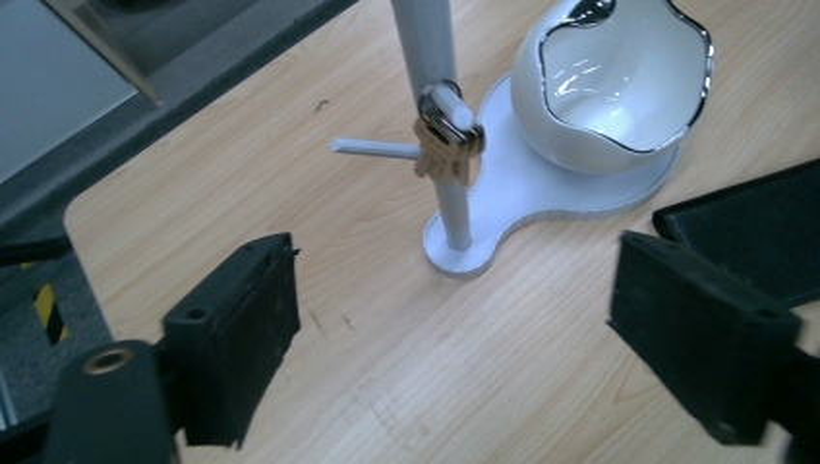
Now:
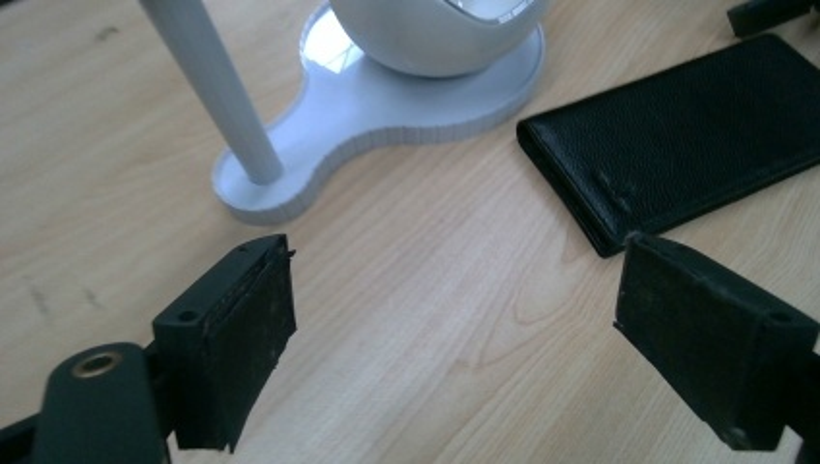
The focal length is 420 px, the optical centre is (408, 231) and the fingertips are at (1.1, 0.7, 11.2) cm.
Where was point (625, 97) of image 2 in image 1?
[750, 193]
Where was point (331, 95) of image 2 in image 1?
[505, 178]
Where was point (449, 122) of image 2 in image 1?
[598, 208]
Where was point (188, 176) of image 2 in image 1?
[399, 234]
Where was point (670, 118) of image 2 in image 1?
[789, 216]
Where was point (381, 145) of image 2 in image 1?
[542, 220]
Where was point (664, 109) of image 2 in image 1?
[784, 206]
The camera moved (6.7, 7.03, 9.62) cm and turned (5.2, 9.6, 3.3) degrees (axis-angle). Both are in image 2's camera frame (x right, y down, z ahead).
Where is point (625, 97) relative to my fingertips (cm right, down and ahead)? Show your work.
Same point in image 1: (750, 193)
Lens distortion: small
With the camera's turn undone = (750, 193) rotated by (-5.2, -9.6, -3.3) degrees = (643, 218)
Disparity in y = 218 - 97 = 121 px
Pixels from centre = 218 - 231 = -13 px
Depth = (focal length * move down - pixels from centre * move ahead) / disparity = (420 * 7.03 - (-13) * 9.62) / 121 = (2952.6 - (-125.06)) / 121 = 3077.66 / 121 = 25.4 cm
Right of the camera = (x - centre x) * depth / focal length = (625 - 408) * 25.4 / 420 = 13.1 cm
Down from the camera = (y - centre y) * depth / focal length = (97 - 231) * 25.4 / 420 = -8.1 cm
Offset = (right, down, depth) - fingertips = (13.1, -8.1, 25.4) - (1.1, 0.7, 11.2) = (12.0, -8.8, 14.2) cm
Between the fingers? no
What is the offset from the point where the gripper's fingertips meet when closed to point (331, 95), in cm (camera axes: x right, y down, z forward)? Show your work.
Same point in image 1: (505, 178)
Lens distortion: small
With the camera's turn undone = (505, 178) rotated by (-5.2, -9.6, -3.3) degrees = (431, 214)
Disparity in y = 214 - 95 = 119 px
Pixels from centre = 214 - 231 = -17 px
Depth = (focal length * move down - pixels from centre * move ahead) / disparity = (420 * 7.03 - (-17) * 9.62) / 119 = (2952.6 - (-163.54)) / 119 = 3116.14 / 119 = 26.2 cm
Right of the camera = (x - centre x) * depth / focal length = (331 - 408) * 26.2 / 420 = -4.8 cm
Down from the camera = (y - centre y) * depth / focal length = (95 - 231) * 26.2 / 420 = -8.5 cm
Offset = (right, down, depth) - fingertips = (-4.8, -8.5, 26.2) - (1.1, 0.7, 11.2) = (-5.9, -9.2, 15.0) cm
Between the fingers? no
